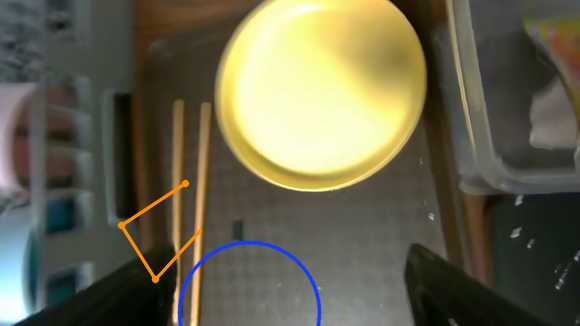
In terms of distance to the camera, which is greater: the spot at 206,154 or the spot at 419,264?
the spot at 206,154

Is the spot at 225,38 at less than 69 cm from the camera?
yes

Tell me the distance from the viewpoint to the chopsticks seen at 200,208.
~30.7 cm

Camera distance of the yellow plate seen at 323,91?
~27.4 cm

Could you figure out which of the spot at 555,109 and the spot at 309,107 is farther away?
the spot at 309,107

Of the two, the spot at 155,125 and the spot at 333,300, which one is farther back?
the spot at 155,125

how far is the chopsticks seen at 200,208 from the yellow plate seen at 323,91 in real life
~17.2 cm

